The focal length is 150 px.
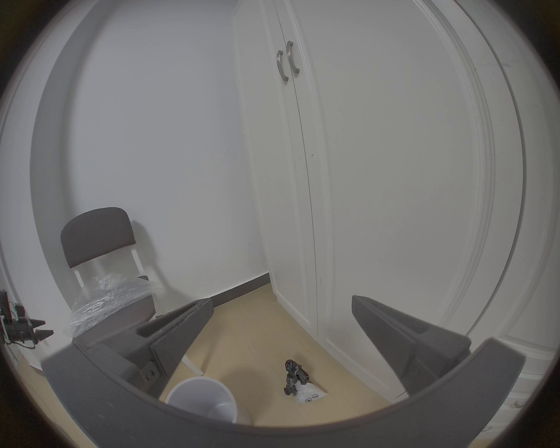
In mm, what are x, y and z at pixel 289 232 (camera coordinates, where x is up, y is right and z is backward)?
(-25, 30, -518)

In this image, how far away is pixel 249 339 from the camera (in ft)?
2.178

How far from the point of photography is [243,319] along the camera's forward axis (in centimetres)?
80.3

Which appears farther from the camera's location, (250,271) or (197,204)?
(250,271)

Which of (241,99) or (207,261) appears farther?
(207,261)

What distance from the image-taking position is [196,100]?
0.622 meters

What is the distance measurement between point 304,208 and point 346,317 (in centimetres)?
34.1

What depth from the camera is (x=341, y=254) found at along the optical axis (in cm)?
33.9

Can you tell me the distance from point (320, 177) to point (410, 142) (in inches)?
7.70

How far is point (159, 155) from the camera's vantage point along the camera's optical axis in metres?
0.602

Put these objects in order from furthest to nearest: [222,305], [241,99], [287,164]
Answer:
[222,305], [241,99], [287,164]

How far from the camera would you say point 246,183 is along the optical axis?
89.0 cm

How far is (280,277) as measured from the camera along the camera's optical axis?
2.346 ft

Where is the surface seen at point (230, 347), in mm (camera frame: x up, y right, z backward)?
(-628, -256, -618)

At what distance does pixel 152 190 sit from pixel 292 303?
0.914 m

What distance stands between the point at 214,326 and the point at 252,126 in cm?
106.0

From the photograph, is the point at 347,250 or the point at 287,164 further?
the point at 287,164

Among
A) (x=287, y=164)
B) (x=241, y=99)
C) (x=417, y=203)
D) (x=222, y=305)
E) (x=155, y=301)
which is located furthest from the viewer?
(x=222, y=305)

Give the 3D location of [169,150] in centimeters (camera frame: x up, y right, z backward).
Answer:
(38.8, -57.9, -62.5)

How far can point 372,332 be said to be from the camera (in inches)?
2.51

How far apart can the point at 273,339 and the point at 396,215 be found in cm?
78.3

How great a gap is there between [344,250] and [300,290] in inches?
12.77

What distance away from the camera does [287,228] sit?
517 millimetres
